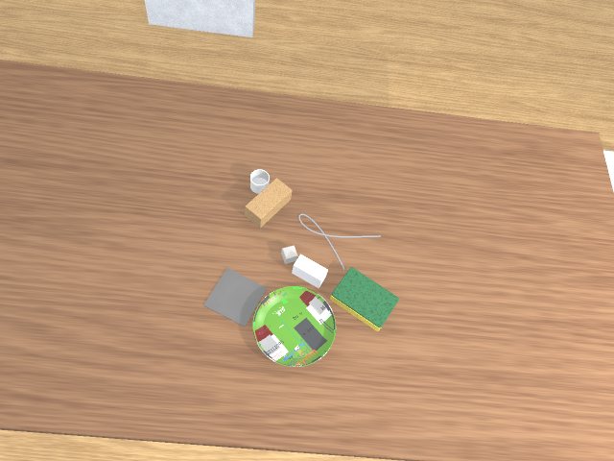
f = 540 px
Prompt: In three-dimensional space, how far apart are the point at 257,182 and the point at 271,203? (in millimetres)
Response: 83

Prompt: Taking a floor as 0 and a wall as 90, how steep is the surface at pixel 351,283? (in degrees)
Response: 0

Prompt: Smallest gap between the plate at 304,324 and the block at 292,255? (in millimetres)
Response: 56

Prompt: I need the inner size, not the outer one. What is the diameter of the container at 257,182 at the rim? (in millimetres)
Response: 37

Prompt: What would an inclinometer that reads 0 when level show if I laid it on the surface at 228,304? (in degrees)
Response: 0

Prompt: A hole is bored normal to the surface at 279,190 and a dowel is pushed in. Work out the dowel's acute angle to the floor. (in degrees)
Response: 90

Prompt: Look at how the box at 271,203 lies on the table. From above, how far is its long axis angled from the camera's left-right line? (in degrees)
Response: 50

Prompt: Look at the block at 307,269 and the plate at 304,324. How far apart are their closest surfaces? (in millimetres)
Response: 18

